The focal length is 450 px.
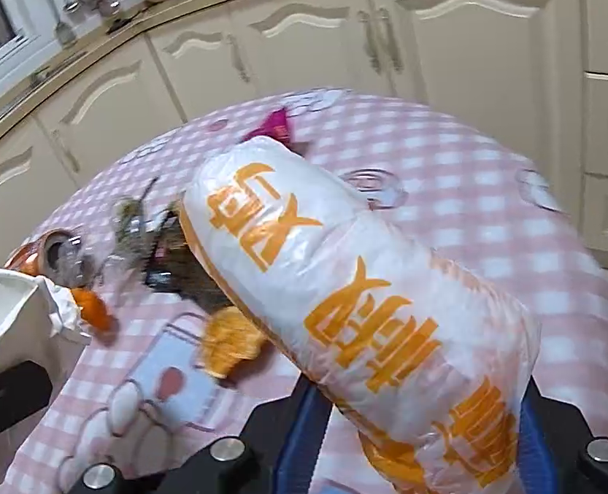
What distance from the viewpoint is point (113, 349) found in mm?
264

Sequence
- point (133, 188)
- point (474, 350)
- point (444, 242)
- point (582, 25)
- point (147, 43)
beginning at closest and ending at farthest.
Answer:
point (474, 350)
point (444, 242)
point (133, 188)
point (582, 25)
point (147, 43)

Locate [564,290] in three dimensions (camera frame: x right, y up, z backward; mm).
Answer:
(112, -19, -172)

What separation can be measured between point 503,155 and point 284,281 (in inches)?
8.43

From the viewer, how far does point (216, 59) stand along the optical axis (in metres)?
1.144

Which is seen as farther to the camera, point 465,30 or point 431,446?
point 465,30

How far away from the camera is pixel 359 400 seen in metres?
0.096

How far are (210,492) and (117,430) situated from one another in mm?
177

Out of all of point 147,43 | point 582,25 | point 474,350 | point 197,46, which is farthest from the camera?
point 147,43

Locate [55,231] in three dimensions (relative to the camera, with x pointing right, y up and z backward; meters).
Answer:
(-0.196, 0.012, -0.313)

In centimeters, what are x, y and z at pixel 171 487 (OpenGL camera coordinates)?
(-2.8, -4.4, -7.5)

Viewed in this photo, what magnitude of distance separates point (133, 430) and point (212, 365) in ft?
0.199

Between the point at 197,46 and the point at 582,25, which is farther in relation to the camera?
the point at 197,46

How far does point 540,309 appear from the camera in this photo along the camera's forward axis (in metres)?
0.171

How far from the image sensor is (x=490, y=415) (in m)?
0.091

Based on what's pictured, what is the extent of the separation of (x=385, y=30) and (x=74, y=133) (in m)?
0.883

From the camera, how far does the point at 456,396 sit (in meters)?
0.090

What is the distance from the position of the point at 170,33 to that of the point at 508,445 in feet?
4.393

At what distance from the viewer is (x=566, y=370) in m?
0.147

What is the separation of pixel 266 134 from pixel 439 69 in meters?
0.616

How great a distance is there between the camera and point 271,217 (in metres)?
0.100

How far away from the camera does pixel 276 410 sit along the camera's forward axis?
0.318ft

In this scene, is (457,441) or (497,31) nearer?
(457,441)
